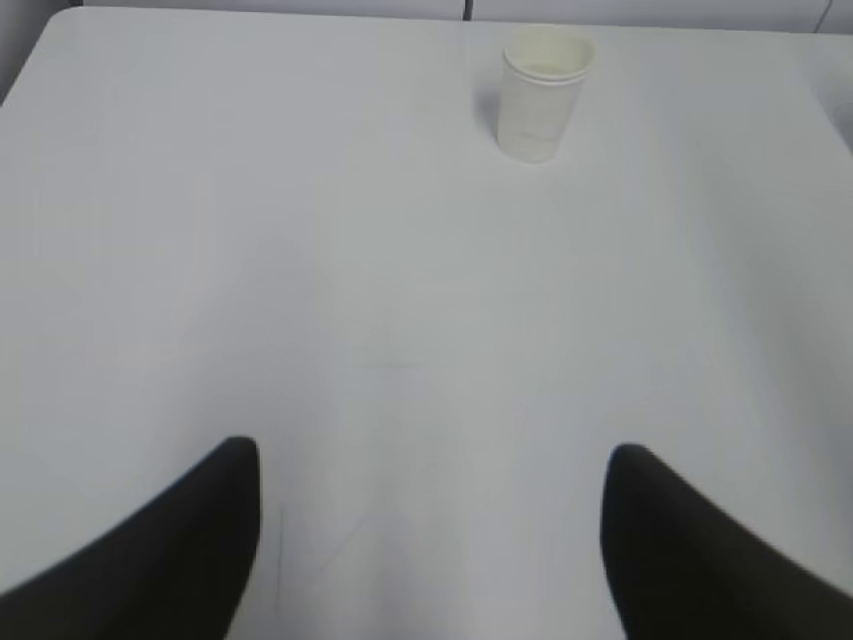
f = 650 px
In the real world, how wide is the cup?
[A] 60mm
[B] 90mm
A
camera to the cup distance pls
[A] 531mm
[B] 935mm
A
